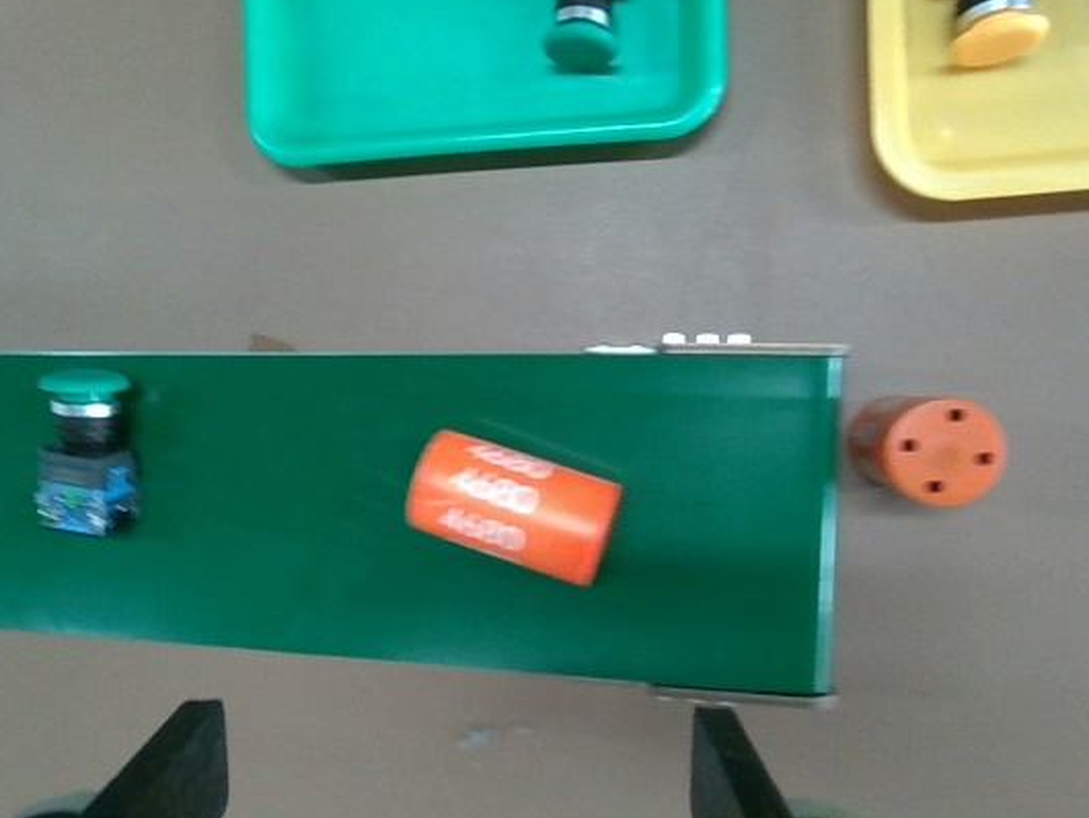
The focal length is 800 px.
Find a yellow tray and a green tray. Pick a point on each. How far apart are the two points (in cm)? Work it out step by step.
Yellow tray: at (1069, 116), depth ~ 37.7 cm
Green tray: at (393, 52), depth ~ 43.6 cm
Offset across the image ~ 33.8 cm
Depth offset = 43.6 - 37.7 = 5.9 cm
Total distance = sqrt(offset across the image**2 + depth offset**2) = sqrt(33.8**2 + 5.9**2) = 34.3 cm
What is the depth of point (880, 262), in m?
0.398
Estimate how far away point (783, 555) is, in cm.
35.0
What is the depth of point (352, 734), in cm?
46.8
